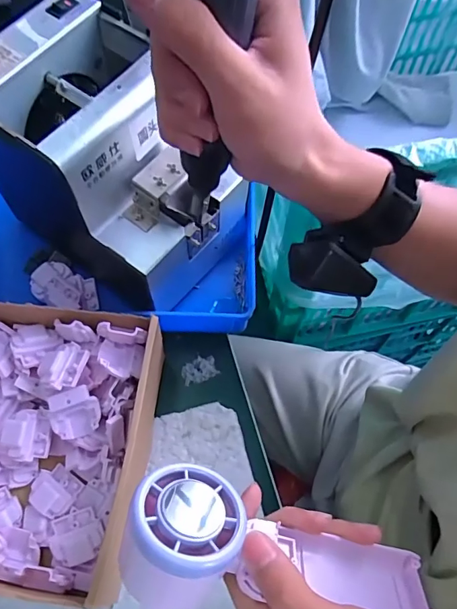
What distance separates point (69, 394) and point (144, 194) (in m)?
0.154

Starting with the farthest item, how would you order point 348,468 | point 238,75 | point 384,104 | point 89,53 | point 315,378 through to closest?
1. point 384,104
2. point 315,378
3. point 348,468
4. point 89,53
5. point 238,75

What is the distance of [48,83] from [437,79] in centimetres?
81.9

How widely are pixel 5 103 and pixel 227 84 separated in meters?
0.193

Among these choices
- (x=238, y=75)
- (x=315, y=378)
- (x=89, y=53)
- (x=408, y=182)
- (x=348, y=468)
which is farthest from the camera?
(x=315, y=378)

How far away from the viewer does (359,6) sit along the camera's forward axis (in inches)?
27.81

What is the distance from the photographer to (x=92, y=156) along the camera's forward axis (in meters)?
0.297

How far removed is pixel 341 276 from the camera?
0.312 metres

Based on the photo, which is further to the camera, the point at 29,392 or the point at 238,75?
the point at 29,392

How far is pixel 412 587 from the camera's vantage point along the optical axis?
227 millimetres

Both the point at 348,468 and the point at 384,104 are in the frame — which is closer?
the point at 348,468

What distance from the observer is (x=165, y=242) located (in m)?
0.333

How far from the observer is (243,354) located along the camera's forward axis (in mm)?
575

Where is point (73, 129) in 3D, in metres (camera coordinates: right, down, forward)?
(-0.098, -0.106, 0.291)

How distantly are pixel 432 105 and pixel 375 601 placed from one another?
2.901ft

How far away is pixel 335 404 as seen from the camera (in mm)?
527

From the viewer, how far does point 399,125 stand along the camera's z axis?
2.914 feet

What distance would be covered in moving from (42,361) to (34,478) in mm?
91

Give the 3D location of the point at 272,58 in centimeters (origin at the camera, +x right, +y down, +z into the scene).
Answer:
(1.8, -10.7, 22.0)

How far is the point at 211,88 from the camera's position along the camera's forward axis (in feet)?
0.688

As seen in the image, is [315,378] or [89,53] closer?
[89,53]

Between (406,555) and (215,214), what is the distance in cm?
26.4

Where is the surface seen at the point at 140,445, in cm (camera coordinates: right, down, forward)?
(-7.0, 11.3, 33.6)
